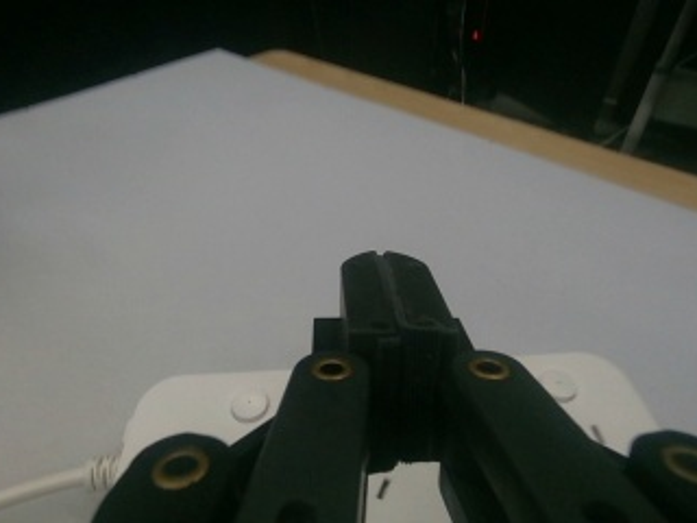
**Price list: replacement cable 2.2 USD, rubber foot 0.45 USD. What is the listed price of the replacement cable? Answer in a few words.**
2.2 USD

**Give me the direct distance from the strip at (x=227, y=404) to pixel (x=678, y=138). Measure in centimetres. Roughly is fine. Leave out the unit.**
179

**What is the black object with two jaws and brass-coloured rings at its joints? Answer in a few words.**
a robot gripper

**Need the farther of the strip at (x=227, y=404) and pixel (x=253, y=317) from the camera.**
pixel (x=253, y=317)

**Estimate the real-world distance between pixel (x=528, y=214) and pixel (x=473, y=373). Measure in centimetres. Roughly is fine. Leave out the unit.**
31

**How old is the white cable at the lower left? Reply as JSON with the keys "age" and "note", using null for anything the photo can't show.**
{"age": null, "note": "The photo doesn't show how old the cable is."}

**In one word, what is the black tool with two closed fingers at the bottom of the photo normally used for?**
gripping

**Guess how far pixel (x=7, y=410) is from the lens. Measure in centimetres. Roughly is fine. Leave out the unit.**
22

